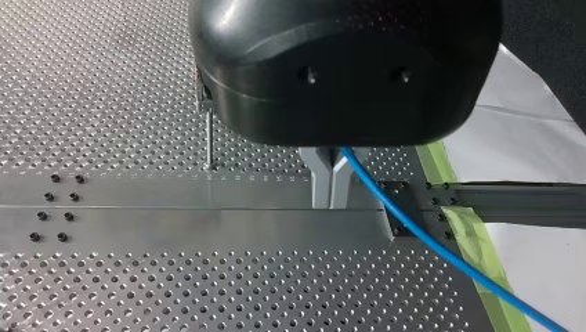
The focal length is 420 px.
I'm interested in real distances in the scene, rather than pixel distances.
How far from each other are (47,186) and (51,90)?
195 mm

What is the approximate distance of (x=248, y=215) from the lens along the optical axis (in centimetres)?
56.4

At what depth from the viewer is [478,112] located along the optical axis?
0.797 m

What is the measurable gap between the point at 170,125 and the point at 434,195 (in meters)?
0.418

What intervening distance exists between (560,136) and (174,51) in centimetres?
73.6

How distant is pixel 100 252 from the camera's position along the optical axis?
49.8cm

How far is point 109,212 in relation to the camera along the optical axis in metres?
0.535

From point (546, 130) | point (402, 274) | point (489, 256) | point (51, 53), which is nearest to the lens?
point (402, 274)

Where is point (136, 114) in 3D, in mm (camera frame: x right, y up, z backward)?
(-251, 101, -654)

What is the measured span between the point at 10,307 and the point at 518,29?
108.6cm

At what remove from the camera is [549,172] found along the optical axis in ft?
2.356

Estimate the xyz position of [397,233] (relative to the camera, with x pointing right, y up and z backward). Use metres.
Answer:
(0.136, -0.074, -0.574)

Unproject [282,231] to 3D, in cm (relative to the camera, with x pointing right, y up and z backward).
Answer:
(-2.0, -7.0, -55.4)

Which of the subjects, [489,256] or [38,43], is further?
[38,43]

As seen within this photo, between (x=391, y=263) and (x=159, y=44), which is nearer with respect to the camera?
(x=391, y=263)

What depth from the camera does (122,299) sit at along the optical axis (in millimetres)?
466

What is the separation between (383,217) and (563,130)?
1.530 feet

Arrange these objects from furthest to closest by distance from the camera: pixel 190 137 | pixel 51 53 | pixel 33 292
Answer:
pixel 51 53, pixel 190 137, pixel 33 292

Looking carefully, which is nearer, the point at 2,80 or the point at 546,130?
the point at 2,80

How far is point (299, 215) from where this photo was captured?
575 millimetres

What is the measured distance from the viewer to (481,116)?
0.789 m

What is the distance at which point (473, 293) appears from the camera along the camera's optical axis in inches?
21.14

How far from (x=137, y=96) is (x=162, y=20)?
0.234 m
